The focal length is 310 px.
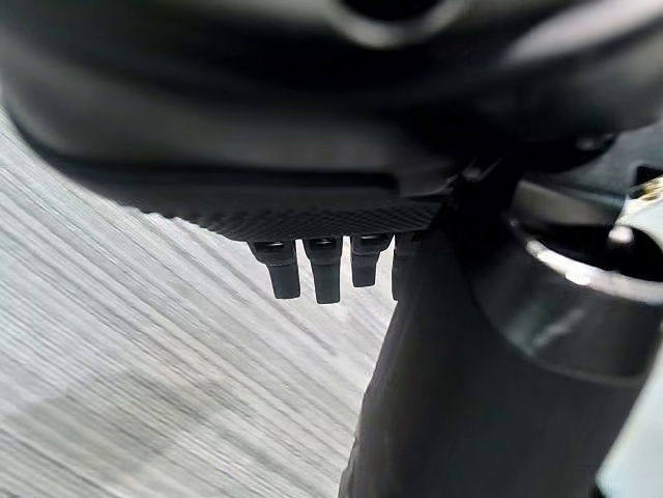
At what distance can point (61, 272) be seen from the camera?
21.3 cm

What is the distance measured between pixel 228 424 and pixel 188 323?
87 mm

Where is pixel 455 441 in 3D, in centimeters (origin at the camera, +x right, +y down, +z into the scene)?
(2.2, 3.7, 6.5)

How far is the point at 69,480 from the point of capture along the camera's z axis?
174 mm

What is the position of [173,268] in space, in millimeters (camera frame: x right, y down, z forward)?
(-147, 6, 270)

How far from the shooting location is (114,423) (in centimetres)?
20.0

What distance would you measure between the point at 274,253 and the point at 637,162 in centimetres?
9.7

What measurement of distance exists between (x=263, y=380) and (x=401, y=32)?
29.0 centimetres

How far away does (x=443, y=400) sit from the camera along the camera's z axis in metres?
0.065

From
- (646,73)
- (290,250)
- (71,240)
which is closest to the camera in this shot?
(646,73)

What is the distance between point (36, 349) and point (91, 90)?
0.721 ft

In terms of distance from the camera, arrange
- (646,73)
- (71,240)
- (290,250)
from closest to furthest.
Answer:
(646,73) < (290,250) < (71,240)

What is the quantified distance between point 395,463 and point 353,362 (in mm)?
308

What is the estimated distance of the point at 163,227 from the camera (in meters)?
0.278

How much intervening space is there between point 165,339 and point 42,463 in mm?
93

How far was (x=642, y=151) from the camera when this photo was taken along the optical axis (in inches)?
2.17

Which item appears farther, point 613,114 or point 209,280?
point 209,280

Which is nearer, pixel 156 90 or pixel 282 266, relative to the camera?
pixel 156 90

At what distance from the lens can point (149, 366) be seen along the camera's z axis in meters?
0.226

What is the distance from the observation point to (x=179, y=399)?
23.1 cm

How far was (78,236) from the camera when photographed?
0.230 meters

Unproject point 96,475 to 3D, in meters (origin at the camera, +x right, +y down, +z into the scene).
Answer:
(-0.146, 0.125, 0.183)

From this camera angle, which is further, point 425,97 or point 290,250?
point 290,250
